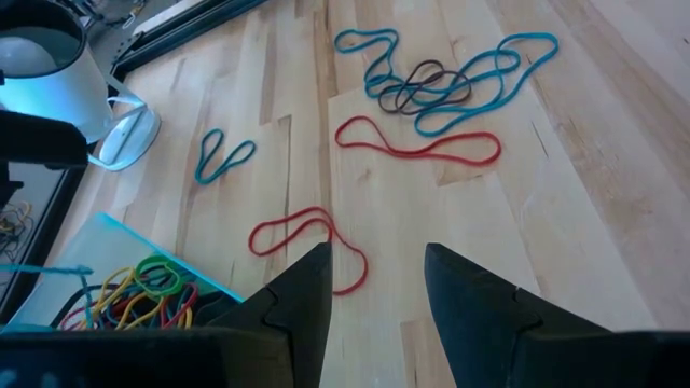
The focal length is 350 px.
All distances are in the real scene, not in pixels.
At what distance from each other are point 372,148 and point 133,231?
10.83 inches

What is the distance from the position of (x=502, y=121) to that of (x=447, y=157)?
1.98 inches

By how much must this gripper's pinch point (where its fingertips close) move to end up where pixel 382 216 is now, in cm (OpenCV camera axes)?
(1.6, -0.4, 16.1)

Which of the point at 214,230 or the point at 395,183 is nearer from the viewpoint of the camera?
the point at 395,183

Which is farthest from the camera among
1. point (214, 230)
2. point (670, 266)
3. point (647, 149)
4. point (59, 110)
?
point (59, 110)

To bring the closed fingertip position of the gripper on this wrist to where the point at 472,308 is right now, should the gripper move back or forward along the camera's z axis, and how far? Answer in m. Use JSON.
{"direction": "back", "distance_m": 0.036}

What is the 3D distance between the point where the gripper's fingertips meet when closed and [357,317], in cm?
14.5

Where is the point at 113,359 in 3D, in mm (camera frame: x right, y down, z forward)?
(-24, 17, 35)

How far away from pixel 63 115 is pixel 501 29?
0.472 metres

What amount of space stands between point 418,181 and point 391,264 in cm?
6.9

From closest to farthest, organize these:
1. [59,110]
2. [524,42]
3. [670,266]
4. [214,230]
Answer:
[670,266] → [524,42] → [214,230] → [59,110]

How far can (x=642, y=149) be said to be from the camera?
0.217 metres

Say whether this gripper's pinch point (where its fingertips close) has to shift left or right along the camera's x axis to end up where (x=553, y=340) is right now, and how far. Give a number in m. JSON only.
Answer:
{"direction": "right", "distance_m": 0.020}

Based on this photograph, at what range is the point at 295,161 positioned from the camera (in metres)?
0.340

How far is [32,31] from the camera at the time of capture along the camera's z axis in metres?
0.384

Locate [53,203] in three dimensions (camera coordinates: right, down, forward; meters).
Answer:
(-0.405, 0.008, 0.474)

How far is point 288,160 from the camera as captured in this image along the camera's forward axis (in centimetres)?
34.5

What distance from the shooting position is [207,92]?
0.480 metres

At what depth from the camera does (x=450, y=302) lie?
0.280ft

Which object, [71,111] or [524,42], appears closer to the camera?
[524,42]

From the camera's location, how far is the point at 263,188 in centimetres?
34.1

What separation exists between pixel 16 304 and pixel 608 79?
2.064ft

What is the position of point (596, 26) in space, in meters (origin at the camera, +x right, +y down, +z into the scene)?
(0.198, -0.136, 0.275)

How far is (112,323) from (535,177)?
0.349 meters

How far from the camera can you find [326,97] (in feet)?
1.210

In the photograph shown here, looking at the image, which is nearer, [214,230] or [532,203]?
[532,203]

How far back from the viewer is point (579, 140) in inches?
9.30
